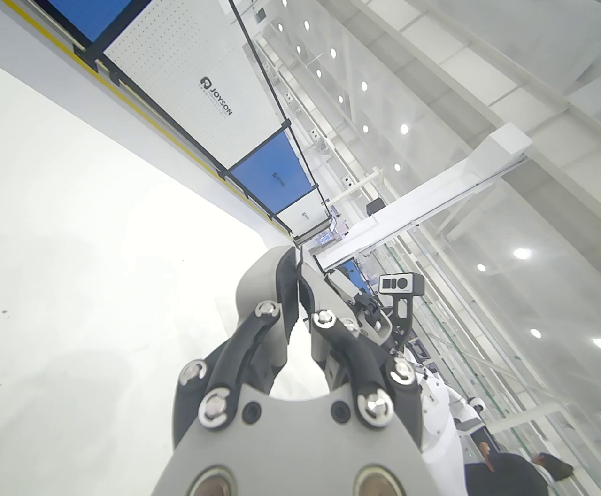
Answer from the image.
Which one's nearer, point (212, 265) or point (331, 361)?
Point (331, 361).
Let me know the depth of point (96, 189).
Around 258 millimetres.
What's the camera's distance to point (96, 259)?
Around 219 millimetres.
